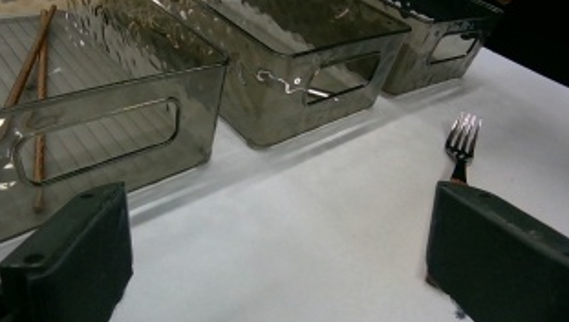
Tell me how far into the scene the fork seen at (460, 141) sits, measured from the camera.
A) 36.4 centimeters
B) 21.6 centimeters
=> A) 36.4 centimeters
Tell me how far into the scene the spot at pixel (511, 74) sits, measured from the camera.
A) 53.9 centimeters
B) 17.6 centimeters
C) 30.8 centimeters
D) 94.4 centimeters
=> A) 53.9 centimeters
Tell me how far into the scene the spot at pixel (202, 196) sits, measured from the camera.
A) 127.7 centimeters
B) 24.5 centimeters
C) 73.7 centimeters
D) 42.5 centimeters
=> B) 24.5 centimeters
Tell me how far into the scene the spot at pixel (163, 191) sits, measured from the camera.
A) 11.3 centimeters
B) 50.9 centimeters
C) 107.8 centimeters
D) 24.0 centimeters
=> D) 24.0 centimeters
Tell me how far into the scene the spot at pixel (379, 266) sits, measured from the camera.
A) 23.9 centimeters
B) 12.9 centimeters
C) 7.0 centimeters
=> A) 23.9 centimeters
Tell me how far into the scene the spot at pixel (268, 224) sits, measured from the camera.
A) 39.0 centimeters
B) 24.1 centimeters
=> B) 24.1 centimeters
